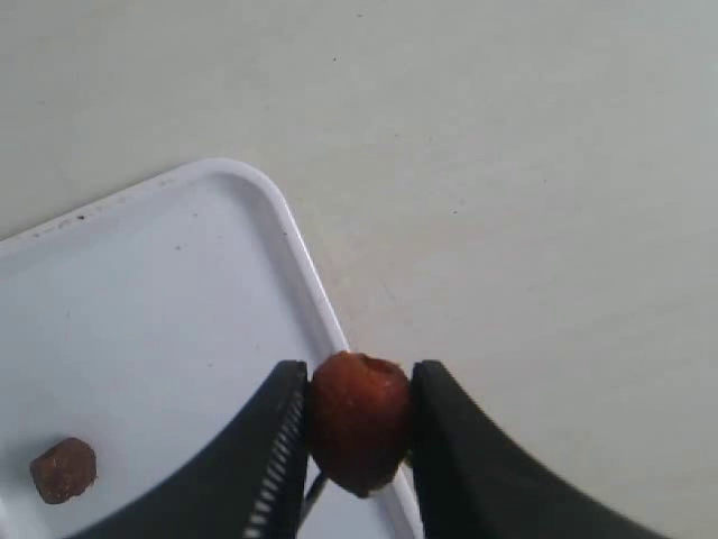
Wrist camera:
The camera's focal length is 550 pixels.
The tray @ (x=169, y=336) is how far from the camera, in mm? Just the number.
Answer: 258
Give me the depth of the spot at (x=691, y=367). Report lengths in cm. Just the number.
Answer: 26.0
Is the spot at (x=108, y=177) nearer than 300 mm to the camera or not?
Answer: yes
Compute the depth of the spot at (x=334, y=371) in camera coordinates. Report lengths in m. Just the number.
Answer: 0.108
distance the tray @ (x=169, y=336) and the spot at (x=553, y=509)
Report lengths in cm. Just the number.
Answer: 22.1
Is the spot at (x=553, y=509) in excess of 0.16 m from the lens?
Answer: no
